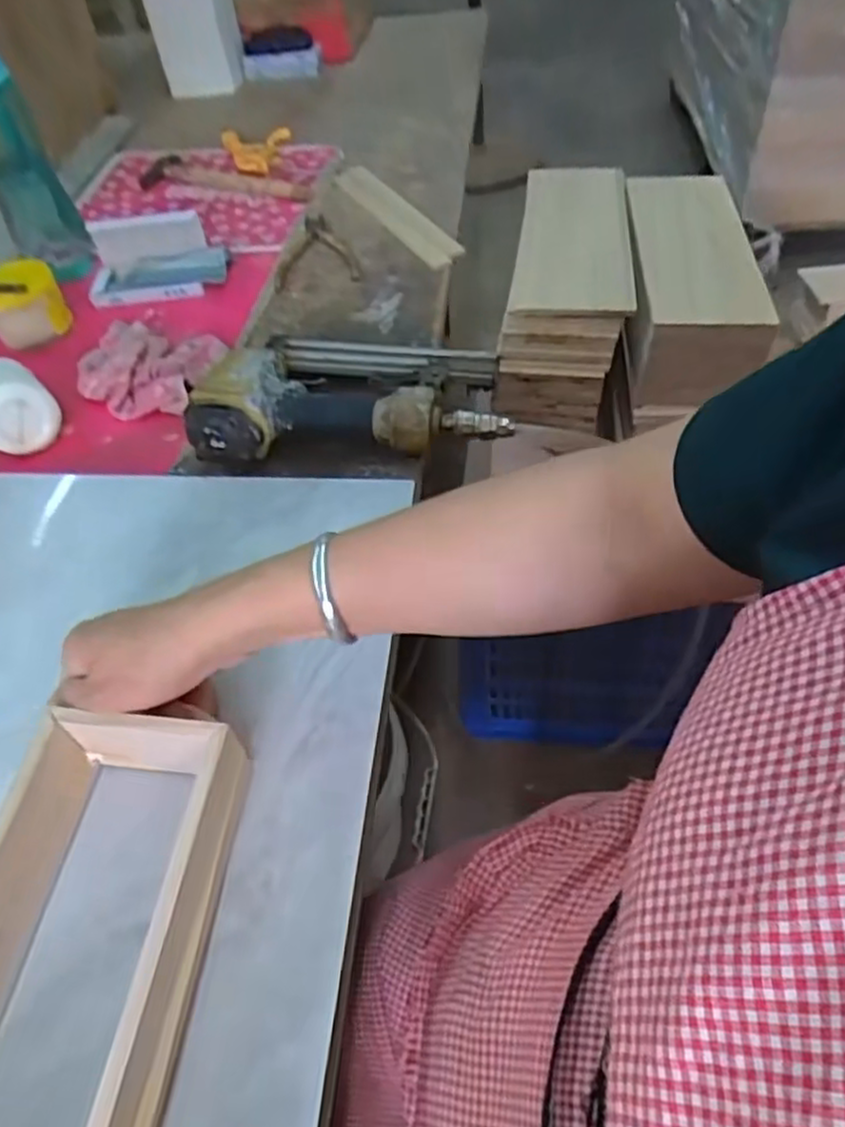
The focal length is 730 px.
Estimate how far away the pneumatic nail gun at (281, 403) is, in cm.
61.9
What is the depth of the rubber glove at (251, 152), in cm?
101.1
